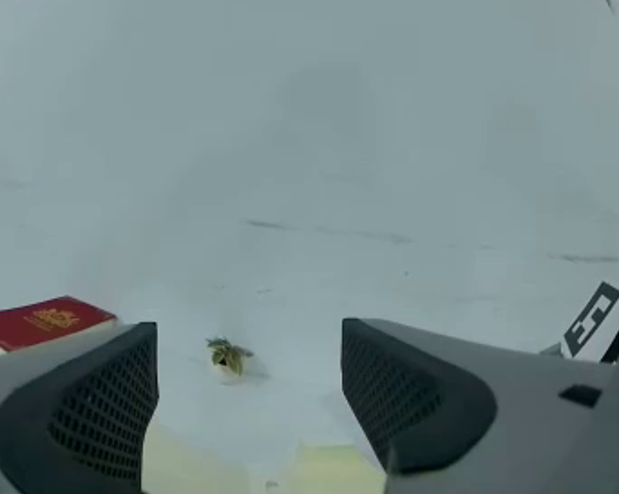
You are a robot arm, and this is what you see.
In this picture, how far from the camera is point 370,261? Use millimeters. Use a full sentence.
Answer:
From where the picture was taken, point 370,261 is about 541 mm away.
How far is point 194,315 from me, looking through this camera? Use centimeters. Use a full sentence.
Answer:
From where the picture was taken, point 194,315 is about 53 cm away.
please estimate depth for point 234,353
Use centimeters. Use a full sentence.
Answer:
In camera coordinates, point 234,353 has a depth of 48 cm.
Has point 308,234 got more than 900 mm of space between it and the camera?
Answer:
No.
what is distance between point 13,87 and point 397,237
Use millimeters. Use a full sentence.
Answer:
The direct distance between point 13,87 and point 397,237 works out to 1206 mm.
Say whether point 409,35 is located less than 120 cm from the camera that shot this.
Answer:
Yes.
